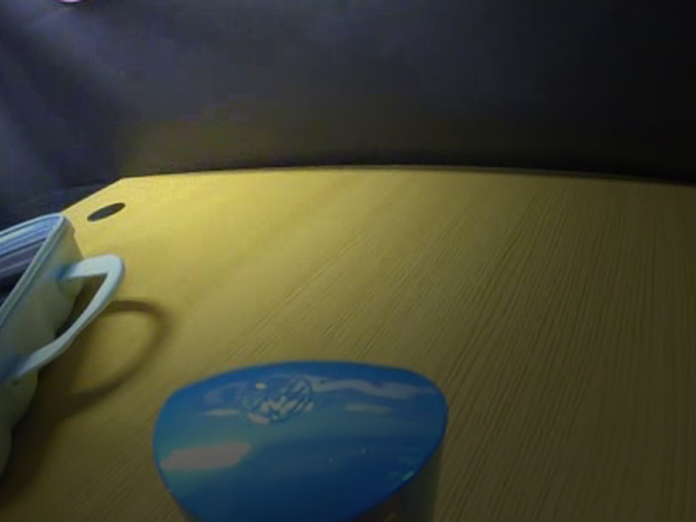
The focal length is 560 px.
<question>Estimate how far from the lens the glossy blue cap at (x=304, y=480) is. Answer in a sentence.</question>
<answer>Seen from the camera, the glossy blue cap at (x=304, y=480) lies at a depth of 6 centimeters.</answer>
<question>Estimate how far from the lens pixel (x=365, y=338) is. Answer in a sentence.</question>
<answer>Pixel (x=365, y=338) is at a depth of 34 centimeters.</answer>
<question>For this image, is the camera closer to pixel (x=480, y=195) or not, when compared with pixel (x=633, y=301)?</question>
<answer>Nope.</answer>
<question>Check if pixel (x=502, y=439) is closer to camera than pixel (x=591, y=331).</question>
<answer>Yep.</answer>
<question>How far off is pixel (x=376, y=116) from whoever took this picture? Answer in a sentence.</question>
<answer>In camera coordinates, pixel (x=376, y=116) has a depth of 60 centimeters.</answer>
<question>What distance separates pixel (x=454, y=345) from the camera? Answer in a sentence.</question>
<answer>Seen from the camera, pixel (x=454, y=345) lies at a depth of 31 centimeters.</answer>
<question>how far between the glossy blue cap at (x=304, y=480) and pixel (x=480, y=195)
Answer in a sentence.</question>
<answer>The direct distance between the glossy blue cap at (x=304, y=480) and pixel (x=480, y=195) works out to 48 centimeters.</answer>
